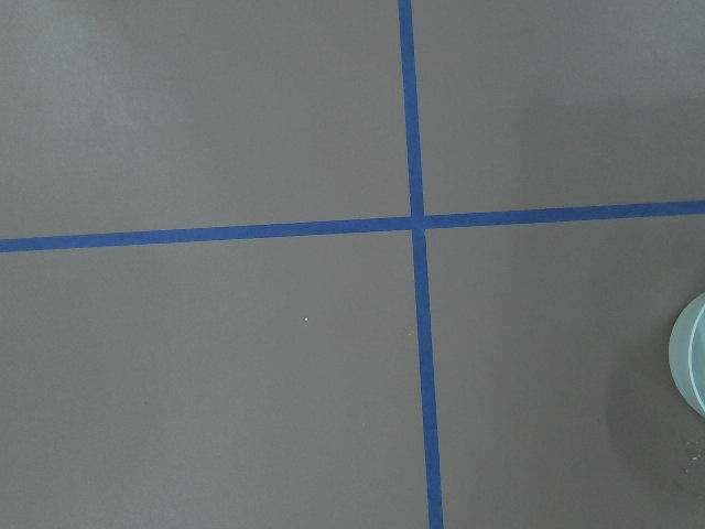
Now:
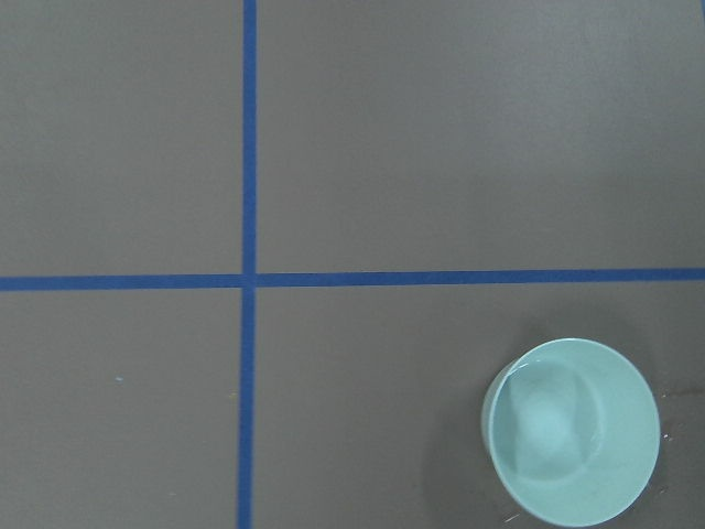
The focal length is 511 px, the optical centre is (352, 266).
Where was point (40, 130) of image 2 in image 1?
[216, 92]
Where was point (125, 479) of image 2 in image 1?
[316, 412]
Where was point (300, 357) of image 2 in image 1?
[473, 296]
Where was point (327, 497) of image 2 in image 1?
[509, 432]
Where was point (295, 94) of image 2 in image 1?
[453, 32]
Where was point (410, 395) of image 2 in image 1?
[589, 331]
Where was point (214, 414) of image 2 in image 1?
[394, 352]
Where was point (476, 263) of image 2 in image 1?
[655, 193]
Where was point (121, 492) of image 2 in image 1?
[314, 423]
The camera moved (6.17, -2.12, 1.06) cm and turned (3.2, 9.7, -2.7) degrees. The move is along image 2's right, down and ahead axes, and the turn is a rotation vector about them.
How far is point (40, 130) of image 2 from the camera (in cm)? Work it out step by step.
In image 1: (216, 92)
Lens distortion: small
Without the rotation = (216, 92) rotated by (-3.2, -9.7, 2.7) degrees = (130, 105)
Parallax in x = 130 - 40 = 90 px
Pixels from centre = 130 - 352 = -222 px
Depth = (focal length · move right - pixels from centre · move ahead) / parallax = (511 · 6.17 - (-222) · 1.06) / 90 = (3152.87 - (-235.32)) / 90 = 3388.19 / 90 = 37.6 cm
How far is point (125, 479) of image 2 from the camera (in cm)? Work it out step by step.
In image 1: (316, 412)
Lens distortion: small
Without the rotation = (316, 412) rotated by (-3.2, -9.7, 2.7) degrees = (218, 444)
Parallax in x = 218 - 125 = 93 px
Pixels from centre = 218 - 352 = -134 px
Depth = (focal length · move right - pixels from centre · move ahead) / parallax = (511 · 6.17 - (-134) · 1.06) / 93 = (3152.87 - (-142.04)) / 93 = 3294.91 / 93 = 35.4 cm
